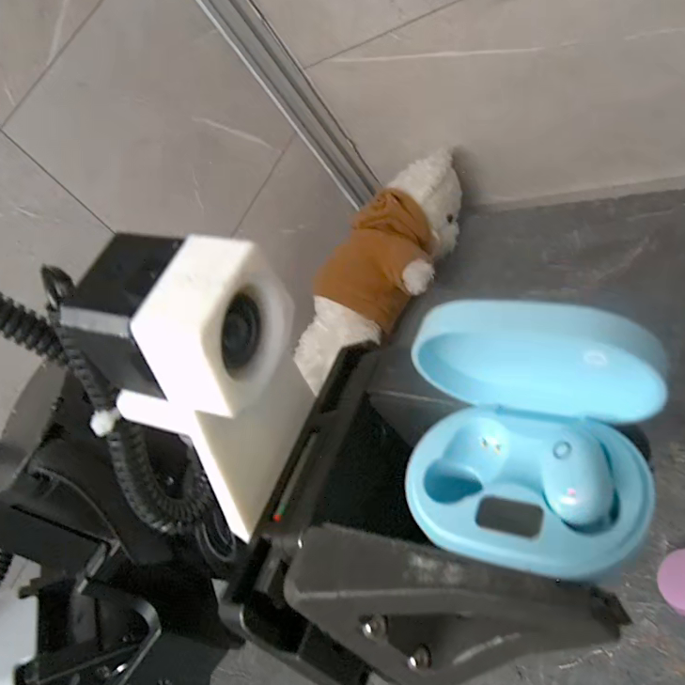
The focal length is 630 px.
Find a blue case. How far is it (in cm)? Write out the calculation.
Location: (552, 368)
Opposite edges: (431, 428), (636, 449)
Size in pixels = √((636 − 431)² + (449 − 428)²) = 206 px
True size ≈ 5.1 cm
Distance from the camera = focal length × true size / size in pixels = 630 × 5.1 / 206 = 15.6 cm
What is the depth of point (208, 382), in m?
0.147
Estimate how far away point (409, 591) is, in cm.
15.6
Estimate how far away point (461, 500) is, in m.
0.157
